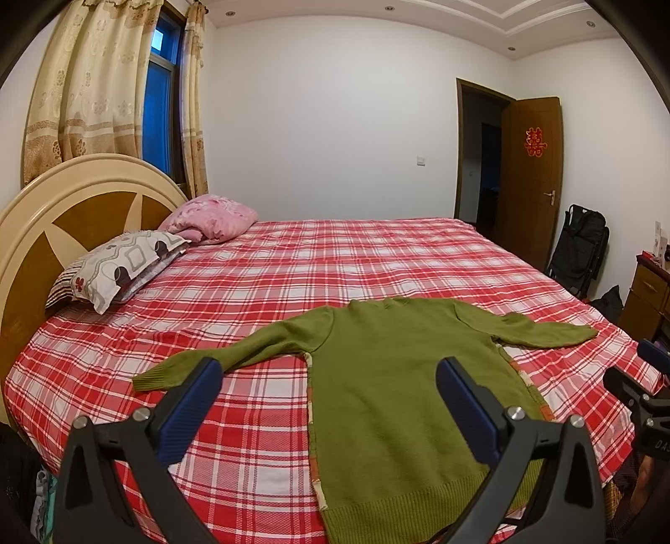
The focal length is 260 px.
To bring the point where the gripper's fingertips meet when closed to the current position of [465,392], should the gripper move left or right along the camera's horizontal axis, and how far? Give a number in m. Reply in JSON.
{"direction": "right", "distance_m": 0.054}

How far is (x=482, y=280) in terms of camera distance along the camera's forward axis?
74.3 cm

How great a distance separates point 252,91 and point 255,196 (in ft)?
3.326

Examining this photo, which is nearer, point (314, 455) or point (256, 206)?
point (314, 455)

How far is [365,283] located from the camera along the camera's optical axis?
75.6 cm

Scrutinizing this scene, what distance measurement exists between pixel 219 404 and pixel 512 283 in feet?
3.016

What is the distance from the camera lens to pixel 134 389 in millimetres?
344

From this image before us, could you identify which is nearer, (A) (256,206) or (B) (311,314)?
(B) (311,314)

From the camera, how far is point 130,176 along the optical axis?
0.906 meters

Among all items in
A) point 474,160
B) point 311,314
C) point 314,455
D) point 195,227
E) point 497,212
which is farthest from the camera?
point 474,160

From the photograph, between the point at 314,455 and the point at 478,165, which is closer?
the point at 314,455

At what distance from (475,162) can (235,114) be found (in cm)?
368.6

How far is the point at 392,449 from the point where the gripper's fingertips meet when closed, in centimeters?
25.5

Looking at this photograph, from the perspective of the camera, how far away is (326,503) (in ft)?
0.726

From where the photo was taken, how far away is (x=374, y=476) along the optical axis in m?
0.252

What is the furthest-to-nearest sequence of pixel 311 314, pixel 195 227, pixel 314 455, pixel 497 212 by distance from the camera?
pixel 497 212 > pixel 195 227 > pixel 311 314 > pixel 314 455

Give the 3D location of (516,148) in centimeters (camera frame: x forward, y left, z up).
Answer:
(197.1, -210.2, 151.8)

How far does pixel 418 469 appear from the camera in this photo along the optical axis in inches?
9.87

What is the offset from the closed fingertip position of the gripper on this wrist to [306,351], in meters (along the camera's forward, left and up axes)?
(0.331, 0.038, -0.089)

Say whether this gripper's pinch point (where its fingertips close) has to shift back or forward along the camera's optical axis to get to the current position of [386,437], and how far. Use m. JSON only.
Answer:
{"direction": "forward", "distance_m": 0.169}

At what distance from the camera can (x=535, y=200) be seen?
74.20 inches

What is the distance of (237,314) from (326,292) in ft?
0.812

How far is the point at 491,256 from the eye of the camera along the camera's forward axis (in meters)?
0.960

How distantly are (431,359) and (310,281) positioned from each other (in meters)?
0.429

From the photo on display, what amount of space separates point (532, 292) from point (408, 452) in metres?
0.726

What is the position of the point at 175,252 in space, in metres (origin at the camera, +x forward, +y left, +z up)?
(0.936, 0.641, 0.137)

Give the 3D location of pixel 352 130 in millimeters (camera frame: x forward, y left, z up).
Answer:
(1996, -222, 1384)
